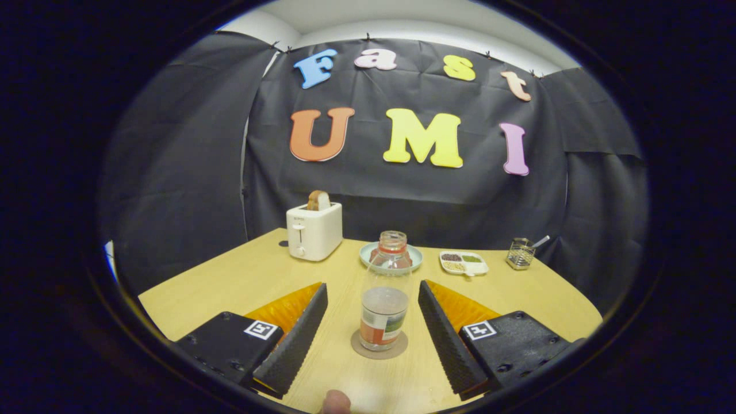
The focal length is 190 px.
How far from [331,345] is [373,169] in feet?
2.299

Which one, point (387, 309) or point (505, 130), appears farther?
point (505, 130)

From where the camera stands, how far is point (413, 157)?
2.471 ft

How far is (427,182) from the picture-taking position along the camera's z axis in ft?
2.467

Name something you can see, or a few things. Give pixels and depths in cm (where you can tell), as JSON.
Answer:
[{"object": "toaster", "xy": [314, 230], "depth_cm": 47.7}, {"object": "plate", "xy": [365, 256], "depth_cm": 54.2}, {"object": "plastic bottle", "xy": [393, 248], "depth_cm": 18.0}, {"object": "wooden table", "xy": [230, 282], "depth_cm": 33.8}, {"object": "round coaster", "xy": [381, 354], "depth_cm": 21.4}, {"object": "wire holder", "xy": [520, 253]}]

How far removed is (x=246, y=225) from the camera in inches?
33.11

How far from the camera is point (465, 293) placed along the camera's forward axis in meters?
0.376

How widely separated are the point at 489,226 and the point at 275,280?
874 mm

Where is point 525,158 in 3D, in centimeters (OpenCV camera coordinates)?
(78.6, -32.9, 69.4)

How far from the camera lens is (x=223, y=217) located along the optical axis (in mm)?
714

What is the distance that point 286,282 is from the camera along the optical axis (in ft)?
1.289

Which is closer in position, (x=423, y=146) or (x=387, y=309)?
(x=387, y=309)

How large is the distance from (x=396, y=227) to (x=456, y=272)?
1.171 ft

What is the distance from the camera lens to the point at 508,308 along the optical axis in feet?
0.961

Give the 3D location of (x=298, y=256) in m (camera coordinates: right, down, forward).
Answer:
(-0.214, 0.137, 0.498)

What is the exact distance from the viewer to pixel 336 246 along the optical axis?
598 mm

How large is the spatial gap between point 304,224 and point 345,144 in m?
0.481
